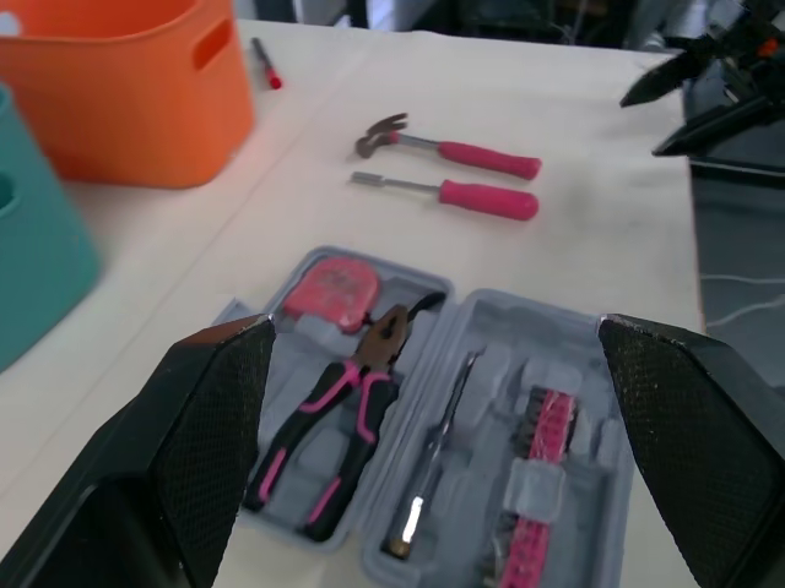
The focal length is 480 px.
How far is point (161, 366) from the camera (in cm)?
7.0
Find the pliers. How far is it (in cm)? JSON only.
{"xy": [366, 373], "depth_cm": 30.9}
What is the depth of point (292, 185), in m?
0.46
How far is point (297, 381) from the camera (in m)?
0.31
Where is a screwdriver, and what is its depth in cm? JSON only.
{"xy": [505, 202], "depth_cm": 41.3}
